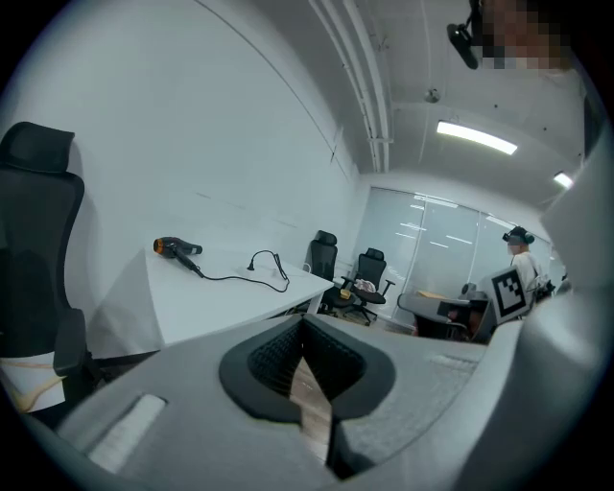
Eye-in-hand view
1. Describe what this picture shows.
A wide-angle view over a gripper's dark jaws shows a white-walled office with a hair dryer and its cord on a white table, several black office chairs, and a person wearing headgear near frosted glass panels in the background.
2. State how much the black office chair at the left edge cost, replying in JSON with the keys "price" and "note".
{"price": null, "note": "The chair's price can't be told from the photo."}
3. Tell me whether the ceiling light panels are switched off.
No, they're lit.
4. From where this photo was taken, how far away is the point at [280, 128]?
0.932 m
5. I want to know how far the dryer @ [173, 248] is from the camera.
0.470 m
